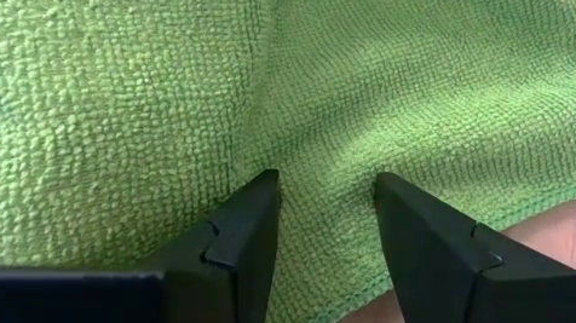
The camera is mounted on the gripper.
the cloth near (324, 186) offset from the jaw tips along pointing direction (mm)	6
